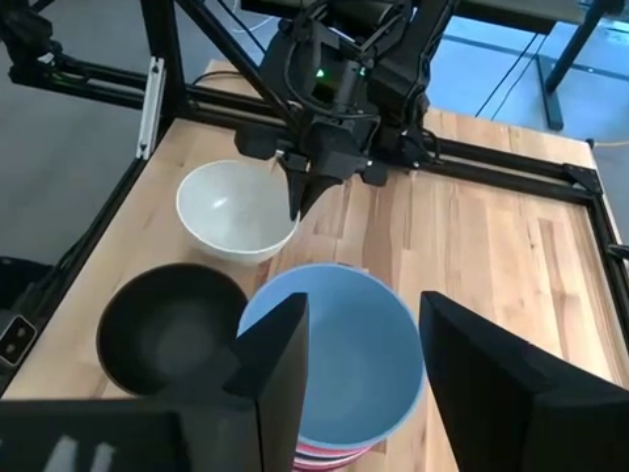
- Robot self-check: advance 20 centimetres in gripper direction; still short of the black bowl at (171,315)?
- yes
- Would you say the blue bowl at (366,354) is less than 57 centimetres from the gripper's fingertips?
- yes
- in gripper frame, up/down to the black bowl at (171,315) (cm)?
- 20.0 centimetres down
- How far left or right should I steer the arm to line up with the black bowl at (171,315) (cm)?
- 19.5 centimetres left
